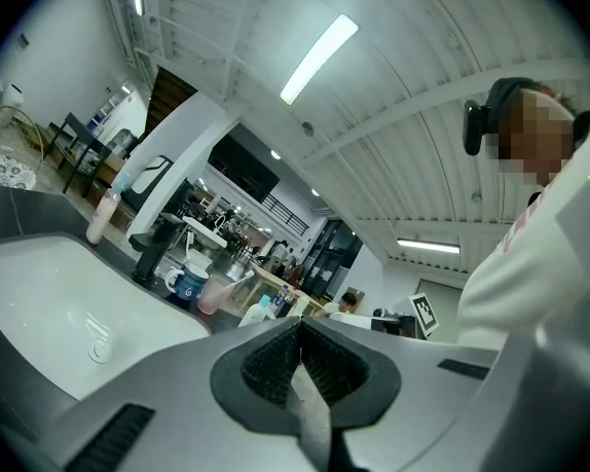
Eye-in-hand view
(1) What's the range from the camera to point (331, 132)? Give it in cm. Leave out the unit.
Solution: 190.9
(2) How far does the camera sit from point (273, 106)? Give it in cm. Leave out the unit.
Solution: 197.6
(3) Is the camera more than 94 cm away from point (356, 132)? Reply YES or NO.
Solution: YES.
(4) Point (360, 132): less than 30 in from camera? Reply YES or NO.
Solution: NO.
